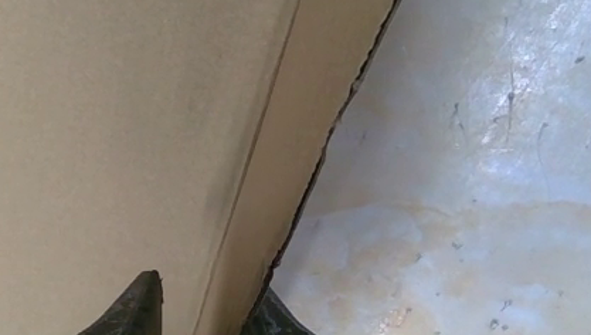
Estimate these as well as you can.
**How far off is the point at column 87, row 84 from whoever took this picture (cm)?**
15.6 cm.

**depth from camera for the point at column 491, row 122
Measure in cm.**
14.6 cm.

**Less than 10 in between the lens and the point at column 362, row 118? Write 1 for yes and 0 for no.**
1

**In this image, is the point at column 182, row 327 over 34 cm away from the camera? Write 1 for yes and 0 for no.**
0

